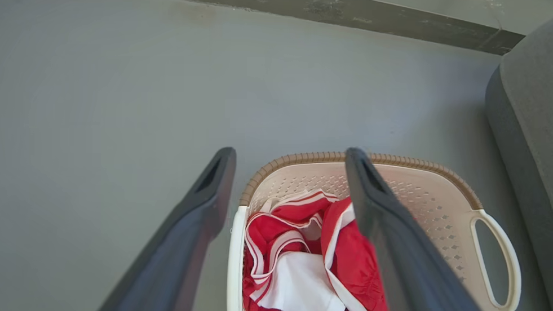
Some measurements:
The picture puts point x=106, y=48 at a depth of 44.9 centimetres.
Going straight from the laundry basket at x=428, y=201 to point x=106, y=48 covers 54.6 centimetres.
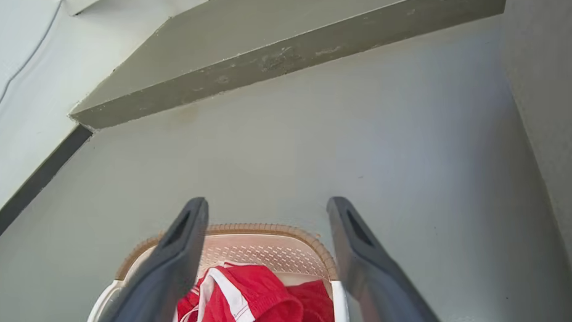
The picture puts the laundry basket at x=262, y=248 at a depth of 34.2 centimetres.
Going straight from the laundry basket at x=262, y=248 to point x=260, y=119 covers 30.2 centimetres.
